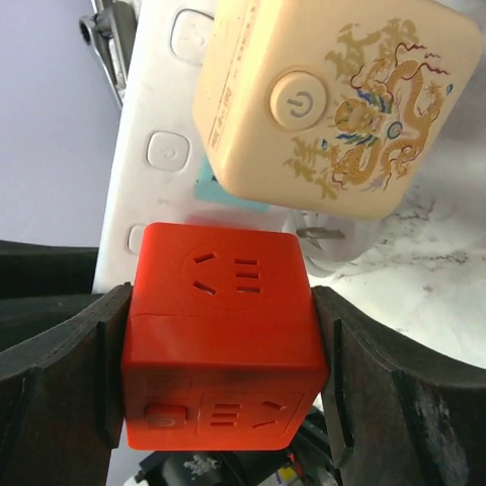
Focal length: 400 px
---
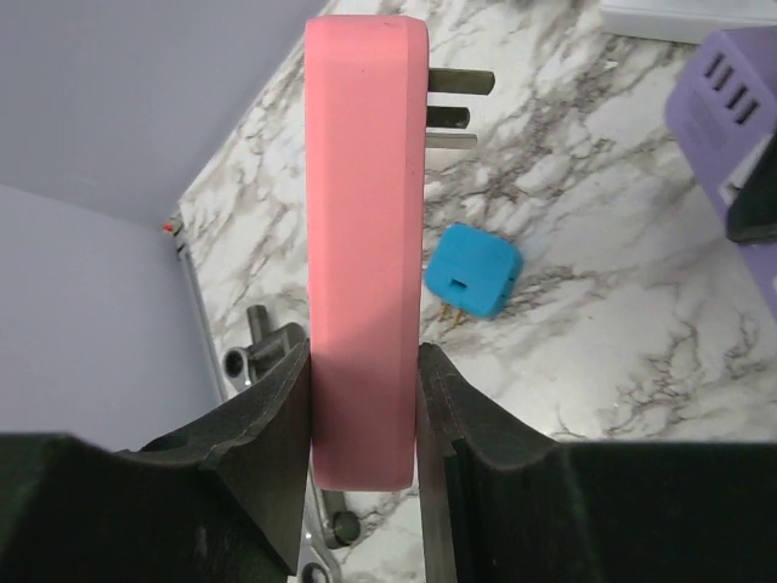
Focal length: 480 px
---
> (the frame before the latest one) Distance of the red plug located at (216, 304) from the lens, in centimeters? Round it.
12 cm.
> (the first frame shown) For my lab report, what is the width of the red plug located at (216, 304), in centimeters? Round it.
6 cm.
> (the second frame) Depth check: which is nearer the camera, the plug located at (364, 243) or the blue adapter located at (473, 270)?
The plug.
